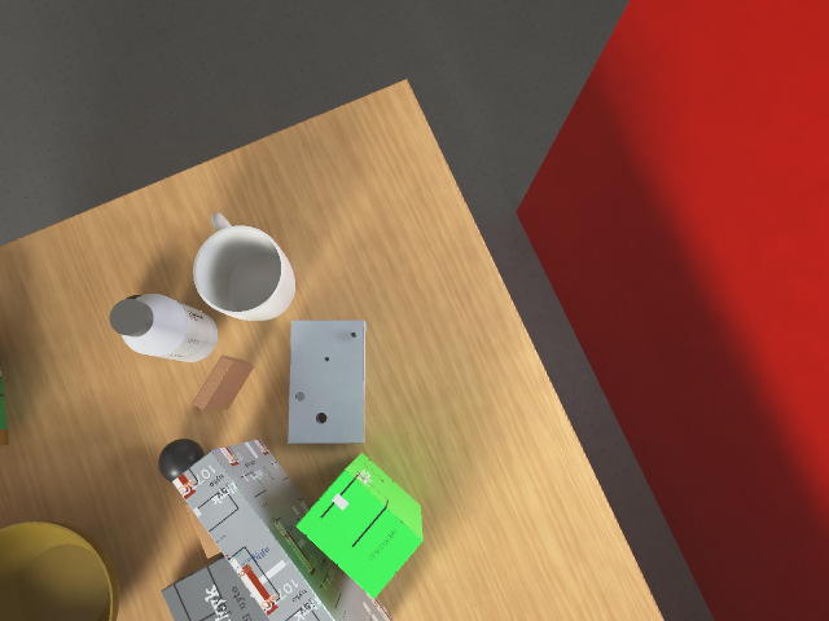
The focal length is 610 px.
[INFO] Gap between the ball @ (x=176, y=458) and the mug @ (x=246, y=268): 126 millimeters
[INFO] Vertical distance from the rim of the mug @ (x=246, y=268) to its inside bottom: 80 millimeters
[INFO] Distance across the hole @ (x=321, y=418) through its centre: 11 millimeters
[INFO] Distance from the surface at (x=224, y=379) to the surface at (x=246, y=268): 133 millimeters
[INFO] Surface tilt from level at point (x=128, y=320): 0°
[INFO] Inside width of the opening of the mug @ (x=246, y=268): 77 millimeters
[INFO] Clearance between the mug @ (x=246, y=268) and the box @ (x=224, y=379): 36 millimeters
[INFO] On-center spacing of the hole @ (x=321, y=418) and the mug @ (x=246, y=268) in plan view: 150 millimeters
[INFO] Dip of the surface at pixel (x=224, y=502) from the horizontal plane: 0°
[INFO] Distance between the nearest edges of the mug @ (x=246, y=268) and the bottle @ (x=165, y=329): 19 millimeters
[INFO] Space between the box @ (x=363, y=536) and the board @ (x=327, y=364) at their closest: 10 millimeters
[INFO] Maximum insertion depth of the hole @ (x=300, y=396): 5 millimeters
